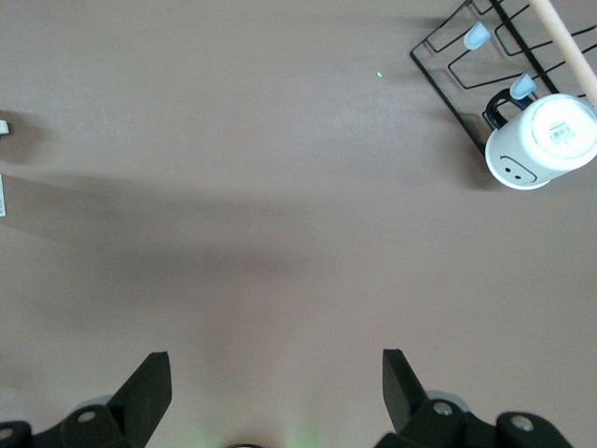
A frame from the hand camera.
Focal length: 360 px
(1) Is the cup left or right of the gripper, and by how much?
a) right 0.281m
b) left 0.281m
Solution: a)
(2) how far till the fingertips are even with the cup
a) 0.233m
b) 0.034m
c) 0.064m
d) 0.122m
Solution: a)
